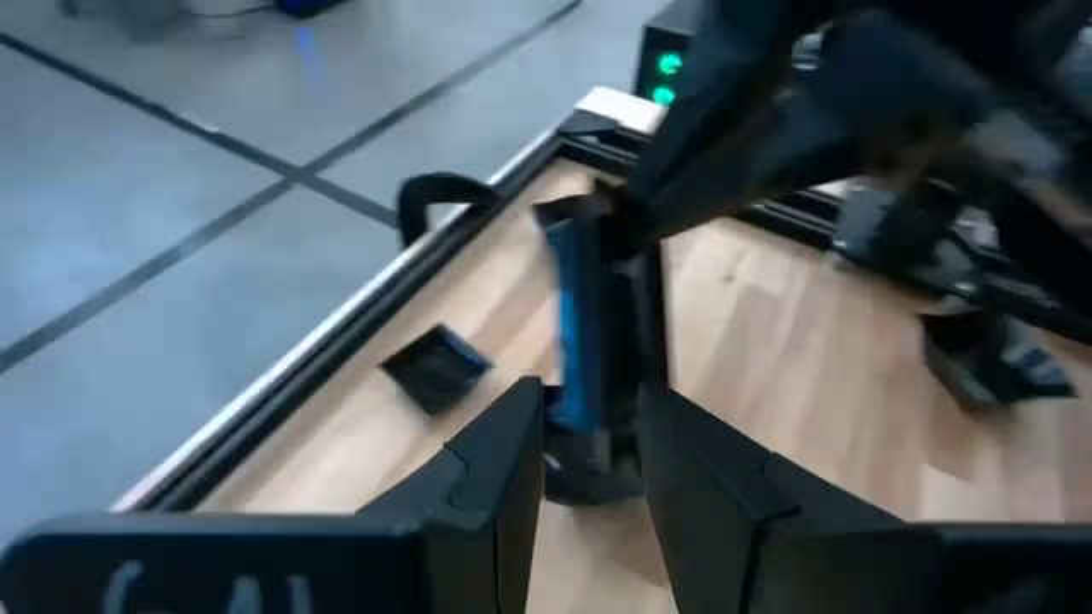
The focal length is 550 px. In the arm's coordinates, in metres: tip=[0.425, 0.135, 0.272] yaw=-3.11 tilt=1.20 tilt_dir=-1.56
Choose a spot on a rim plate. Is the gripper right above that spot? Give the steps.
Rim plate: pixel (435, 365)
Spot straight below the gripper: below the picture
Offset right in the picture ≈ -0.085 m
Offset up in the picture ≈ 0.220 m
Picture right, in the arm's axes = (cos(yaw), sin(yaw)) = (cos(-3.11), sin(-3.11)) = (-1.000, -0.032)
Picture up, in the arm's axes = (-sin(yaw), cos(yaw)) = (0.032, -1.000)
Move = offset right * picture right + offset up * picture up = -0.085 * (-1.000, -0.032) + 0.220 * (0.032, -1.000) = (0.092, -0.217) m
Target = tip + move = (0.425, 0.135) + (0.092, -0.217) = (0.517, -0.082) m
Length of the move = sqrt(0.092^2 + (-0.217)^2) = 0.236 m
Lined up (within 0.02 m)? 0.236 >= 0.02, so no
